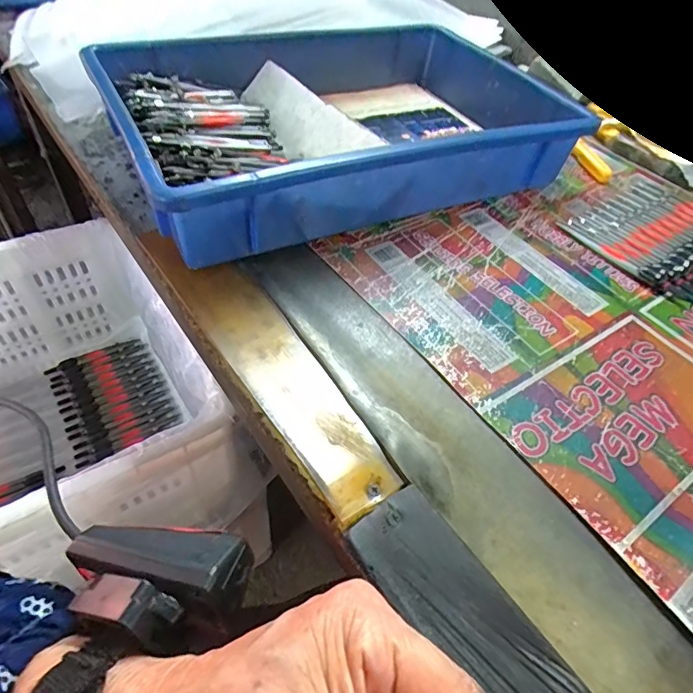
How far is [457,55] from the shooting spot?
0.58 meters

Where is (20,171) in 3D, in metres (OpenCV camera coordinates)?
(-0.810, -0.434, 1.165)

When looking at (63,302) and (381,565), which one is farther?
(63,302)

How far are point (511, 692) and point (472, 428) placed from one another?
13.6 cm

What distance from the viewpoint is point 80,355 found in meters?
0.67

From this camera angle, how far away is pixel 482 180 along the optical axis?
0.45 meters

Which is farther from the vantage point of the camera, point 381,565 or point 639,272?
point 639,272

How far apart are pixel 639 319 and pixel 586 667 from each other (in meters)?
0.27

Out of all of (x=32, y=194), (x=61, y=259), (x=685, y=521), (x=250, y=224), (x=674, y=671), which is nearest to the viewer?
(x=674, y=671)

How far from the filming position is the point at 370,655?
142 mm

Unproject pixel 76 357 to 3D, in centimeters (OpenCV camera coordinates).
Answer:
(-38.5, 1.5, 67.0)

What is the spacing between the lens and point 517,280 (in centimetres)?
39.8

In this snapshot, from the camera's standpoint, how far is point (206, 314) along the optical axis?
1.109 ft

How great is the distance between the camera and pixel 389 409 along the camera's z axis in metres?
0.29

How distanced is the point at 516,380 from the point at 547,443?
0.164 ft

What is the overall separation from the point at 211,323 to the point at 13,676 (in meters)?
0.22

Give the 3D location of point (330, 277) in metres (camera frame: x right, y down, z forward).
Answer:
(-0.013, -0.055, 0.376)

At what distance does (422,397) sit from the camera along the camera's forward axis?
30.7cm

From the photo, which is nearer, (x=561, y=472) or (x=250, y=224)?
(x=561, y=472)

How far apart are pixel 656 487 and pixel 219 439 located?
0.34m

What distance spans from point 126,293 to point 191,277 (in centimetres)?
33.7

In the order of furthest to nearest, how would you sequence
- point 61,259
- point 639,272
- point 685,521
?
point 61,259 → point 639,272 → point 685,521

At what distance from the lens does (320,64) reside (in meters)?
0.55
